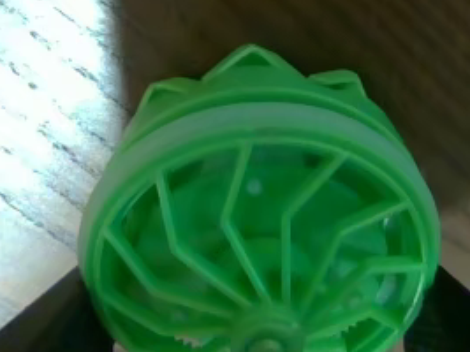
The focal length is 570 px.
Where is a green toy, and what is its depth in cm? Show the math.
Pixel: (259, 242)
Opposite edges: (92, 296), (414, 162)
Size in pixels = sqrt((414 - 92)^2 + (296 - 162)^2) = 349 px
Real size ≈ 4.9 cm
Depth = focal length * real size / size in pixels = 570 * 4.9 / 349 = 8.0 cm
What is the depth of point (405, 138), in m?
0.10
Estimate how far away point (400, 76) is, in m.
0.09
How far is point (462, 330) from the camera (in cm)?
7.1
